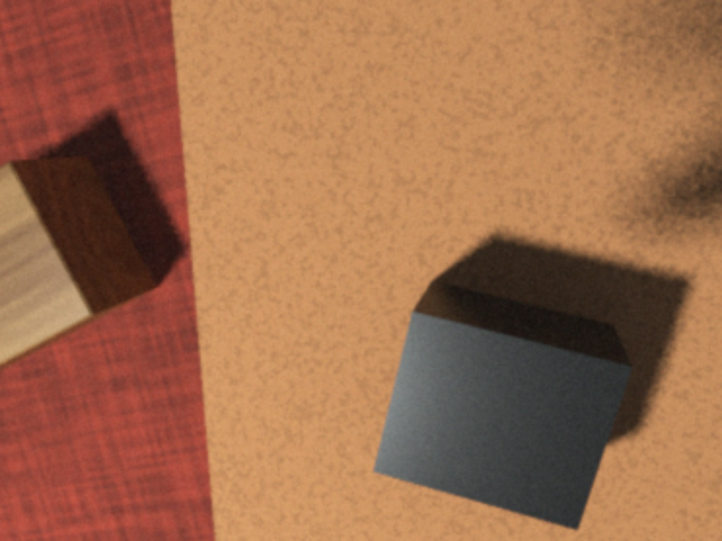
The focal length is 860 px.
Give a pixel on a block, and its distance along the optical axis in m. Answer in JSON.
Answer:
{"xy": [503, 403], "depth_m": 0.180}

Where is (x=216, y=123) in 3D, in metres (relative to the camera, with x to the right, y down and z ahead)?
(-0.037, -0.037, 0.223)

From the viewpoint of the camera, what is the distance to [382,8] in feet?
0.696

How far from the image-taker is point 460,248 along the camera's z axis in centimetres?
21.7

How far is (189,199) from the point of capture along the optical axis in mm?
228

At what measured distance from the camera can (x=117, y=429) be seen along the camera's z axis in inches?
11.16

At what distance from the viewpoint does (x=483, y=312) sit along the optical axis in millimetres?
195

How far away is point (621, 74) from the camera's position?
0.672 feet

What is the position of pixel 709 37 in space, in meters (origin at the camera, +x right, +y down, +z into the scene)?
(0.076, -0.050, 0.201)

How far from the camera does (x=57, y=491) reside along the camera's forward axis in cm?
29.2

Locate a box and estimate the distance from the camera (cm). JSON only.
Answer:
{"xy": [650, 195], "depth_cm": 20.7}

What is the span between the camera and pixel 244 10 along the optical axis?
0.218 m
